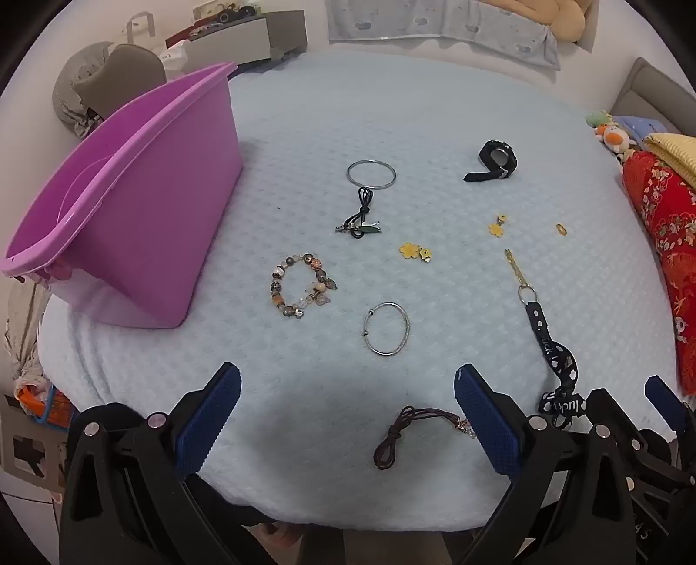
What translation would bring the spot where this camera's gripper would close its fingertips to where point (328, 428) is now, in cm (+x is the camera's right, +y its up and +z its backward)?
(-1.7, -8.2, -7.5)

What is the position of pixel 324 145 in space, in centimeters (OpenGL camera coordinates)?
(-4.1, 25.0, -40.8)

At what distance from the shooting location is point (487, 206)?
32.9cm

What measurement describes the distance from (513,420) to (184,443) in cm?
9.9

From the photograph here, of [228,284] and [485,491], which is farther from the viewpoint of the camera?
[228,284]

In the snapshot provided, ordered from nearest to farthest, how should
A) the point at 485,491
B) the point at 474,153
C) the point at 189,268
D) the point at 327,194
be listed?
the point at 485,491 → the point at 189,268 → the point at 327,194 → the point at 474,153

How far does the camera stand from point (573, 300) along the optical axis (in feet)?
0.839

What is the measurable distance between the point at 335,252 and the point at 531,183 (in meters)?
0.381

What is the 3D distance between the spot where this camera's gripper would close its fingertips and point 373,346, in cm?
11.4

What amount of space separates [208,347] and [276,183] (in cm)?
25.0

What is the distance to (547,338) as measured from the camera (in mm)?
231

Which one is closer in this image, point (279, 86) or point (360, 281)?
point (360, 281)

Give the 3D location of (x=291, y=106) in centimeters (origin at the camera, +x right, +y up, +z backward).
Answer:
(-13.6, 43.9, -51.3)

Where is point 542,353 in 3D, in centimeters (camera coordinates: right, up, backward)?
(21.0, -6.8, -22.7)

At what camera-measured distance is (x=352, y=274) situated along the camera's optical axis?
279 mm

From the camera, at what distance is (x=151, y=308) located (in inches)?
8.01

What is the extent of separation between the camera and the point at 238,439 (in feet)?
0.652

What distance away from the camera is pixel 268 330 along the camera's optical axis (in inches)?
9.84

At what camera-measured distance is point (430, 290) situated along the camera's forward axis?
0.879ft

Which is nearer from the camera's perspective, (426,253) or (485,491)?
(485,491)

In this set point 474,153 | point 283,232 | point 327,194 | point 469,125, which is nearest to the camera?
point 283,232

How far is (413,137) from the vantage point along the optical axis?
419mm

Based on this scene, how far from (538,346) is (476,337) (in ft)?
0.265

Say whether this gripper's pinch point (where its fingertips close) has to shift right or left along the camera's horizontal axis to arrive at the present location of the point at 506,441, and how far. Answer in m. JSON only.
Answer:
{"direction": "right", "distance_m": 0.048}

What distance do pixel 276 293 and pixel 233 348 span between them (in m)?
0.071

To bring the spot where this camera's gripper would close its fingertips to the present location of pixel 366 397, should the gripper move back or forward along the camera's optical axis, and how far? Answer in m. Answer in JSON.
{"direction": "forward", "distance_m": 0.088}

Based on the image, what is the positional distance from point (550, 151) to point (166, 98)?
31.57 inches
